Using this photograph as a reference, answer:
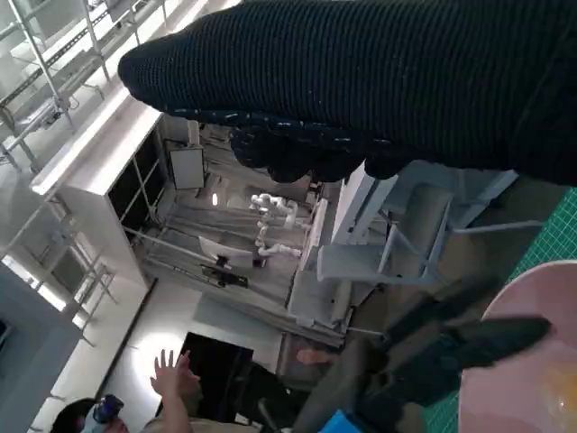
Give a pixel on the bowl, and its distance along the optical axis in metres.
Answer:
(533,380), 0.286 metres

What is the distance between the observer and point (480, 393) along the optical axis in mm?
292

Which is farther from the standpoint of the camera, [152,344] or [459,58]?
[152,344]

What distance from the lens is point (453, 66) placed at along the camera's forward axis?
80 mm

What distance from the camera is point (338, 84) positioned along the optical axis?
0.287ft

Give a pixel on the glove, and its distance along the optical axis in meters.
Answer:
[379, 82], 0.085 meters

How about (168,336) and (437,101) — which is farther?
(168,336)

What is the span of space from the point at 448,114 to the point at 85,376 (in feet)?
14.344

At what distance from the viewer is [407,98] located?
85 mm

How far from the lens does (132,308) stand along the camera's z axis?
4.000 m

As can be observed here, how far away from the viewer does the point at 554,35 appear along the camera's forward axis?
0.069 meters

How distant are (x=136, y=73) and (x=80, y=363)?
4.364 metres

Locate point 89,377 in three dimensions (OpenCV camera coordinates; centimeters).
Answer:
(-196.6, 161.3, 358.7)

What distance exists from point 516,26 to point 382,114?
0.100 feet

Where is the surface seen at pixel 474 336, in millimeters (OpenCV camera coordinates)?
(78, 51, 151)

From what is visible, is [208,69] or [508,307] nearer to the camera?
[208,69]

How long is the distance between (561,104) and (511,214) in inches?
63.62

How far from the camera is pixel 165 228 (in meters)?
4.112

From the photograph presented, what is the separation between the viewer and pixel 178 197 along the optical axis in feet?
14.013
